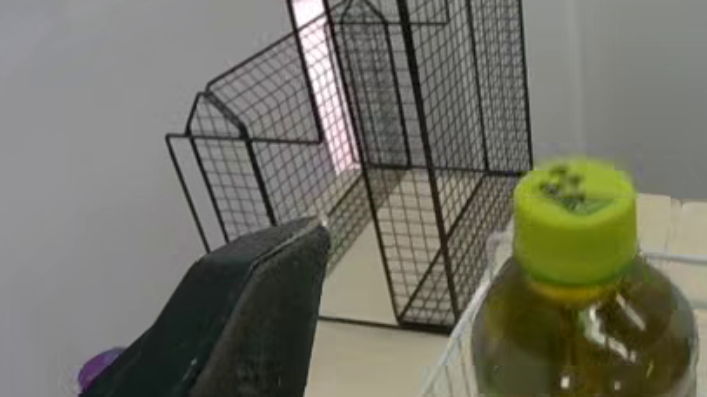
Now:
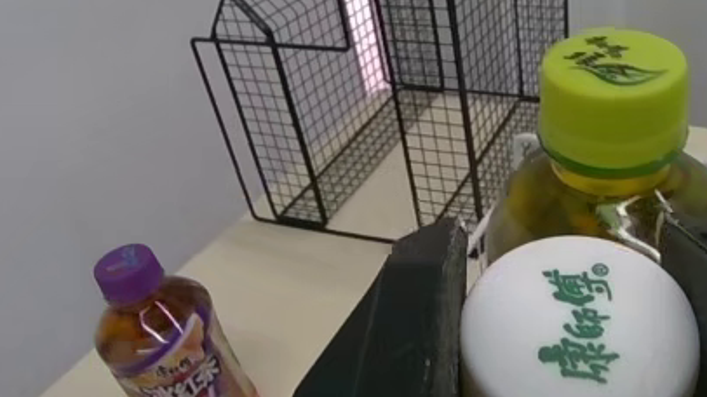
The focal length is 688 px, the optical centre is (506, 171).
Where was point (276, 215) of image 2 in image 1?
hidden
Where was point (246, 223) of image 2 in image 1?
hidden
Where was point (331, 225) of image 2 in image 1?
hidden
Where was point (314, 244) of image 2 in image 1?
hidden
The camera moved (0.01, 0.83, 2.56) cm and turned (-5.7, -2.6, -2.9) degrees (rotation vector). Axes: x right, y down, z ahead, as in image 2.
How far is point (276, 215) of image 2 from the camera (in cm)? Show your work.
Same point in image 1: hidden, so can't triangulate
Depth by eye ≈ 61.7 cm
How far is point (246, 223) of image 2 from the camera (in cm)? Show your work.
Same point in image 1: hidden, so can't triangulate
Depth by eye ≈ 62.1 cm
